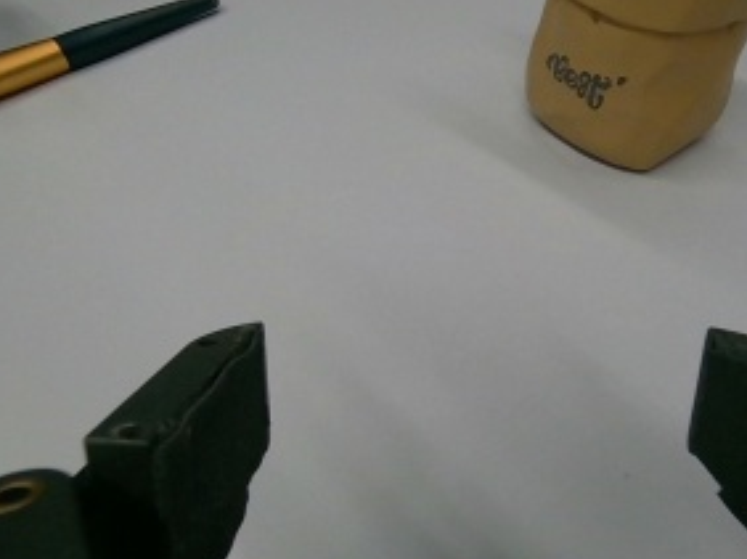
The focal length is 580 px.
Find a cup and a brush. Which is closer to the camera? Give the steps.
Cup: pixel (637, 75), depth ≈ 20.8 cm
Brush: pixel (33, 62), depth ≈ 30.5 cm
Depths: 20.8 < 30.5
Closer: cup
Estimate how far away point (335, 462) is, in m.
0.166
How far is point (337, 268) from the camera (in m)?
0.214
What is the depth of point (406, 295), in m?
0.204
